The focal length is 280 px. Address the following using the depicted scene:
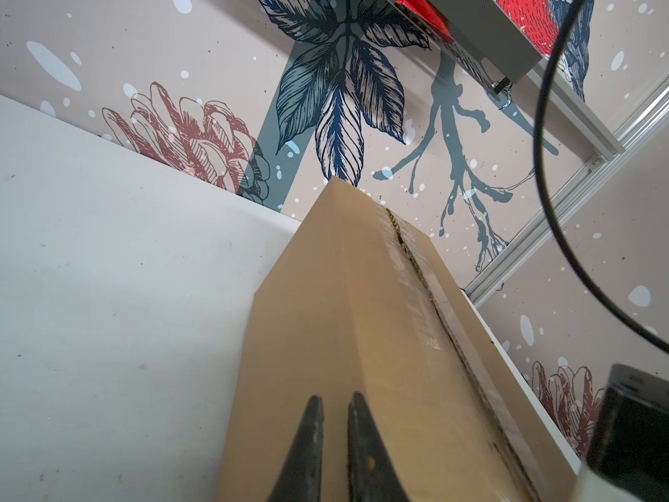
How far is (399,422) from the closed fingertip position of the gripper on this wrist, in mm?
28

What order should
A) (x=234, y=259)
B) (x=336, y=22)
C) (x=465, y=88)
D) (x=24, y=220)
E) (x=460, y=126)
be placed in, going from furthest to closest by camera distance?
(x=460, y=126) → (x=465, y=88) → (x=336, y=22) → (x=234, y=259) → (x=24, y=220)

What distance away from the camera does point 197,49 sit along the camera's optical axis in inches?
16.23

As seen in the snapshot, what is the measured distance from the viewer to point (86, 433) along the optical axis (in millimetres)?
184

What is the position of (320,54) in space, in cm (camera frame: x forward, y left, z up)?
(44.3, 2.2, 29.3)

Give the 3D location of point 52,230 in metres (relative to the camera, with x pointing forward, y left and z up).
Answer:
(0.268, 0.269, 0.018)

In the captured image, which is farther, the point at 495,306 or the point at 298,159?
the point at 495,306

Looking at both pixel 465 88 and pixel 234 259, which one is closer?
pixel 234 259

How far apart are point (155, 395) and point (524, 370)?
714mm

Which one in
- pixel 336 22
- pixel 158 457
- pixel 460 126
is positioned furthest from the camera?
pixel 460 126

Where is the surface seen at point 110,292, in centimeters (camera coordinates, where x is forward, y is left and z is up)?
(25.7, 20.3, -3.5)

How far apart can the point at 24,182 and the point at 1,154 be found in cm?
4.8

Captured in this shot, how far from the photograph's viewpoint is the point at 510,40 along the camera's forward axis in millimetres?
317

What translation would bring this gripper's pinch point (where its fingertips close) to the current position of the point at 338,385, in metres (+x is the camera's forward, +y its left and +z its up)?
(0.025, -0.002, -0.004)

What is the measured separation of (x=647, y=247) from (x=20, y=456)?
0.833 meters

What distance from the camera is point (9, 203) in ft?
0.869

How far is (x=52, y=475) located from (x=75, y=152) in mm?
353

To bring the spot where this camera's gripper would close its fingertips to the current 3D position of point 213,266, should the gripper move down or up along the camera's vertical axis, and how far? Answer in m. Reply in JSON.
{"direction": "up", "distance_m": 0.031}

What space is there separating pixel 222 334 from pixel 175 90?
371 millimetres

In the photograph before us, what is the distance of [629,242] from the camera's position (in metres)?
0.533

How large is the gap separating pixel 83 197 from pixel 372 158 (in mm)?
444

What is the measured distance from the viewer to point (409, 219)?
0.643 meters

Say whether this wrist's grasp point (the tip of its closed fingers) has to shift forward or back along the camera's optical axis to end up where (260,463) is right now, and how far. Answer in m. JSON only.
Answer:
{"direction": "forward", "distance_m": 0.058}

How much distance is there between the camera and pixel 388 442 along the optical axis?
0.314ft

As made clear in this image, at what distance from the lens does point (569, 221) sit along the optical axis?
638mm

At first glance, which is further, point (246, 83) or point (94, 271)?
point (246, 83)

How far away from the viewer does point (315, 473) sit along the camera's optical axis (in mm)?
65
